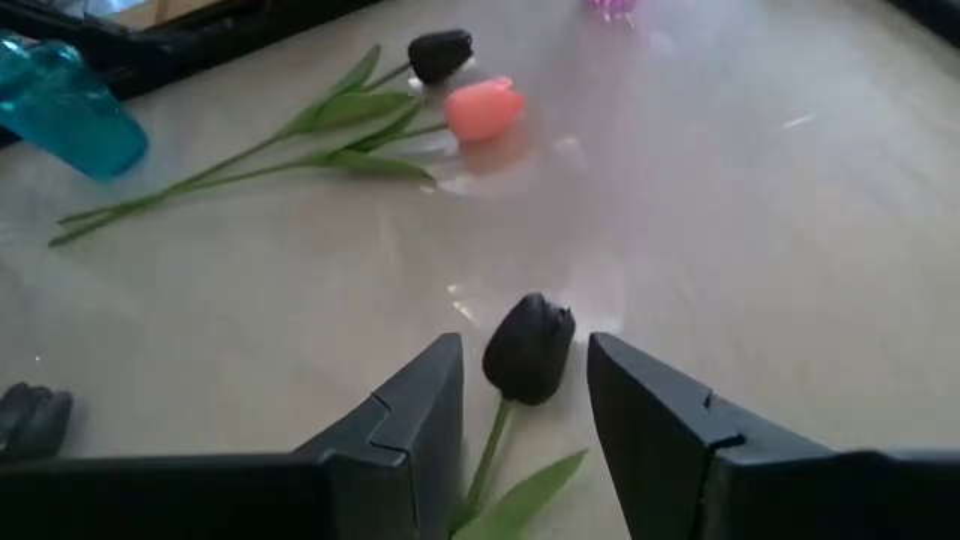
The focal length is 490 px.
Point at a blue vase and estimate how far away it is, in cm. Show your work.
Pixel: (62, 110)
Edges: (42, 146), (86, 67)
Size in the image = sqrt((86 - 42)**2 + (146 - 67)**2) = 90 px
Actual size ~ 6.5 cm
Distance = focal length * actual size / size in the image = 490 * 6.5 / 90 = 35.4 cm
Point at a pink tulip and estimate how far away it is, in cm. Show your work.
Pixel: (485, 104)
Edges: (448, 120), (524, 98)
Size in the image = sqrt((524 - 448)**2 + (120 - 98)**2) = 79 px
Actual size ~ 4.9 cm
Distance = focal length * actual size / size in the image = 490 * 4.9 / 79 = 30.4 cm
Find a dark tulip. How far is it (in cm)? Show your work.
Pixel: (528, 347)
Edges: (506, 398), (553, 304)
Size in the image = sqrt((553 - 506)**2 + (398 - 304)**2) = 105 px
Actual size ~ 4.5 cm
Distance = focal length * actual size / size in the image = 490 * 4.5 / 105 = 21.0 cm
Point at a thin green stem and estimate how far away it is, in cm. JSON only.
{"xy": [471, 503], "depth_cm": 20.1}
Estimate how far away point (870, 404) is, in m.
0.191
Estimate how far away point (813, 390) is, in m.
0.198
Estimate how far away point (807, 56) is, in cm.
29.1
